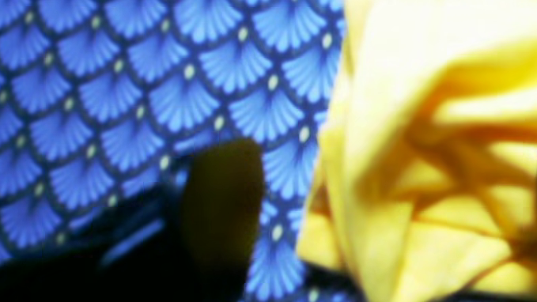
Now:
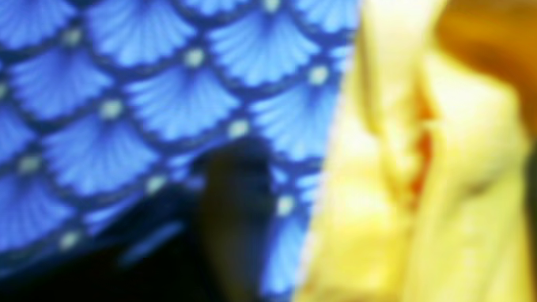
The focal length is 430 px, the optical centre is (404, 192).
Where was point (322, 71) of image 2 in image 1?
[329, 38]
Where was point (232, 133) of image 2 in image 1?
[269, 84]
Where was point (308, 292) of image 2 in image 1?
[317, 185]
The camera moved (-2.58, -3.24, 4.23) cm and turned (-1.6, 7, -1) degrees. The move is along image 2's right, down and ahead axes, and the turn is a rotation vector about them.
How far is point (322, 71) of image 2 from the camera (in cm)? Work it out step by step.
Match in image 1: (329, 38)
Lens distortion: small
Without the rotation = (329, 38) rotated by (1.6, -7, 1) degrees = (275, 18)
Shift in y = 18 − 71 = -53 px
Pixels from centre = 18 − 192 = -174 px
Depth = (focal length × move down − pixels from centre × move ahead) ÷ shift = (430 × (-3.24) − (-174) × 4.23) ÷ (-53) = (-1393.2 − (-736.02)) ÷ (-53) = -657.18 ÷ (-53) = 12.4 cm
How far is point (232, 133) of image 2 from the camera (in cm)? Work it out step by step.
Match in image 1: (269, 84)
Lens distortion: small
Without the rotation = (269, 84) rotated by (1.6, -7, 1) degrees = (210, 63)
Shift in y = 63 − 133 = -70 px
Pixels from centre = 63 − 192 = -129 px
Depth = (focal length × move down − pixels from centre × move ahead) ÷ shift = (430 × (-3.24) − (-129) × 4.23) ÷ (-70) = (-1393.2 − (-545.67)) ÷ (-70) = -847.53 ÷ (-70) = 12.1 cm
